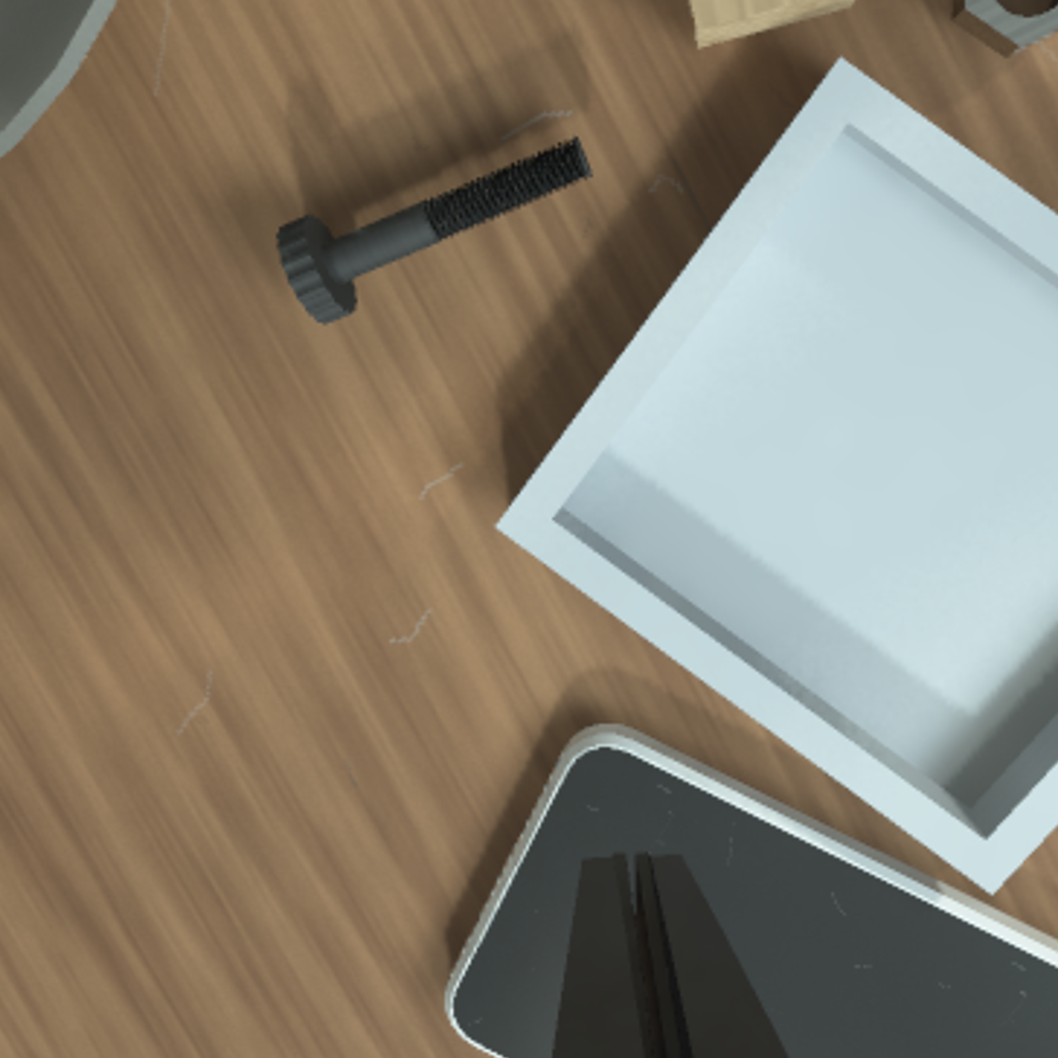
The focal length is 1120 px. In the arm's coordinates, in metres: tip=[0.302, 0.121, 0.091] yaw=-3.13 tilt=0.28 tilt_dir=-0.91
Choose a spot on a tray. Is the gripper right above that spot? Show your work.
Tray: pixel (934, 481)
Spot straight below the gripper: (661, 629)
Error right in the image ≈ 0.048 m
Error up in the image ≈ 0.025 m
Image right, in the arm's axes = (cos(yaw), sin(yaw)) = (cos(-3.13), sin(-3.13)) = (-1.000, -0.012)
Image up, in the arm's axes = (-sin(yaw), cos(yaw)) = (0.012, -1.000)
Move = error right · image right + error up · image up = 0.048 · (-1.000, -0.012) + 0.025 · (0.012, -1.000) = (-0.048, -0.026) m
Goal = tip + move = (0.302, 0.121) + (-0.048, -0.026) = (0.254, 0.095) m
Length of the move = √((-0.048)² + (-0.026)²) = 0.055 m
Lined up (within 0.02 m)? 0.055 ≥ 0.02, so no
